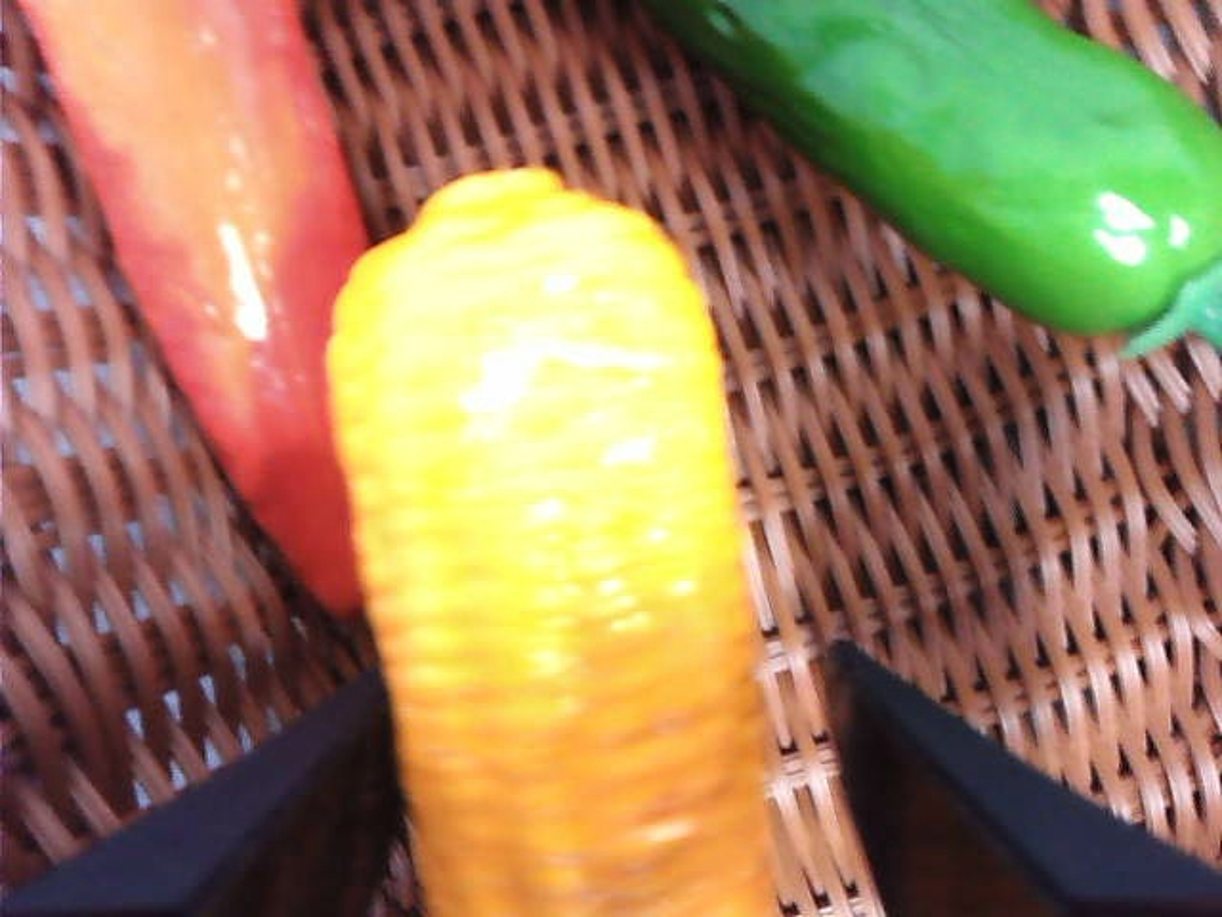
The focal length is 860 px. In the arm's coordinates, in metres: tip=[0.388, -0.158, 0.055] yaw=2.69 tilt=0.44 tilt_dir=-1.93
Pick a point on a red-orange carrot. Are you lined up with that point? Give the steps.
Red-orange carrot: at (210, 249)
Going straight down, the gripper lands at: (632, 668)
Gap right in the image ≈ -0.053 m
Gap up in the image ≈ 0.056 m
Image right, in the arm's axes = (cos(yaw), sin(yaw)) = (cos(2.69), sin(2.69)) = (-0.900, 0.436)
Image up, in the arm's axes = (-sin(yaw), cos(yaw)) = (-0.436, -0.900)
Move = gap right × image right + gap up × image up = -0.053 × (-0.900, 0.436) + 0.056 × (-0.436, -0.900) = (0.023, -0.074) m
New position = tip + move = (0.388, -0.158) + (0.023, -0.074) = (0.411, -0.232) m
Length of the move = √(0.023² + (-0.074)²) = 0.077 m
Lined up (within 0.02 m)? 0.077 ≥ 0.02, so no
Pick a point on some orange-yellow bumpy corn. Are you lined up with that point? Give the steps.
Orange-yellow bumpy corn: at (554, 574)
Going straight down, the gripper lands at: (632, 668)
Gap right in the image ≈ -0.007 m
Gap up in the image ≈ 0.014 m
Image right, in the arm's axes = (cos(yaw), sin(yaw)) = (cos(2.69), sin(2.69)) = (-0.900, 0.436)
Image up, in the arm's axes = (-sin(yaw), cos(yaw)) = (-0.436, -0.900)
Move = gap right × image right + gap up × image up = -0.007 × (-0.900, 0.436) + 0.014 × (-0.436, -0.900) = (0.000, -0.016) m
New position = tip + move = (0.388, -0.158) + (0.000, -0.016) = (0.388, -0.174) m
Length of the move = √(0.000² + (-0.016)²) = 0.016 m
Lined up (within 0.02 m)? 0.016 < 0.02, so yes
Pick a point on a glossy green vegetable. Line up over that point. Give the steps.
Glossy green vegetable: at (974, 153)
Going straight down, the gripper lands at: (632, 668)
Gap right in the image ≈ 0.045 m
Gap up in the image ≈ 0.066 m
Image right, in the arm's axes = (cos(yaw), sin(yaw)) = (cos(2.69), sin(2.69)) = (-0.900, 0.436)
Image up, in the arm's axes = (-sin(yaw), cos(yaw)) = (-0.436, -0.900)
Move = gap right × image right + gap up × image up = 0.045 × (-0.900, 0.436) + 0.066 × (-0.436, -0.900) = (-0.069, -0.040) m
New position = tip + move = (0.388, -0.158) + (-0.069, -0.040) = (0.319, -0.198) m
Length of the move = √((-0.069)² + (-0.040)²) = 0.080 m
Lined up already (within 0.02 m)? 0.080 ≥ 0.02, so no
